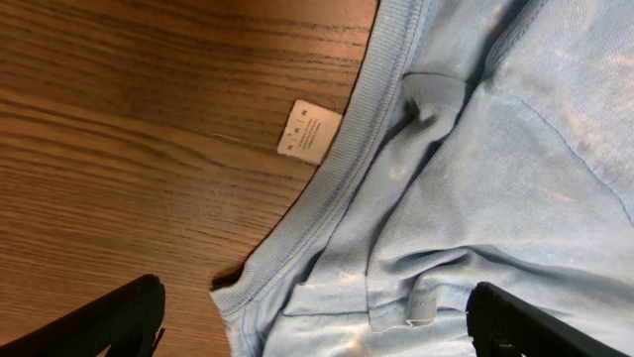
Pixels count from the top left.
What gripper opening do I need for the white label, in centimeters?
2.2
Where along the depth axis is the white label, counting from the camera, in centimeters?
14.7
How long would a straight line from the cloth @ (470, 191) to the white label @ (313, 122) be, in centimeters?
8.8
